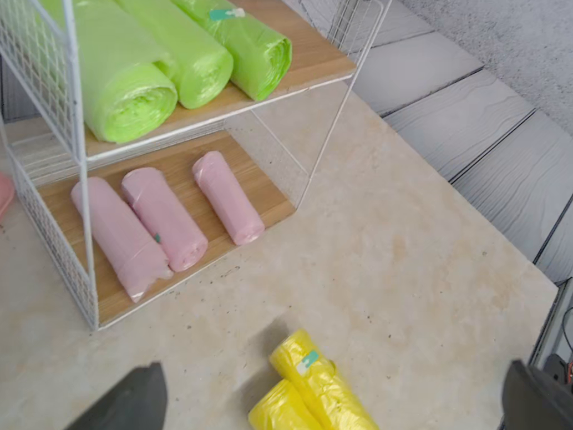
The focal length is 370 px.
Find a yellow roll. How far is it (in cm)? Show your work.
Pixel: (298, 360)
Edge pixels: (312, 413), (347, 386)
Span in the image = sqrt((347 - 312)**2 + (413 - 386)**2) = 44 px
True span ~ 4.5 cm
Depth = focal length * true span / span in the image = 370 * 4.5 / 44 = 37.8 cm
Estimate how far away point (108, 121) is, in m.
0.230
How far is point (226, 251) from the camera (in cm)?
49.1
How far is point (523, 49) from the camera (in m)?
0.688
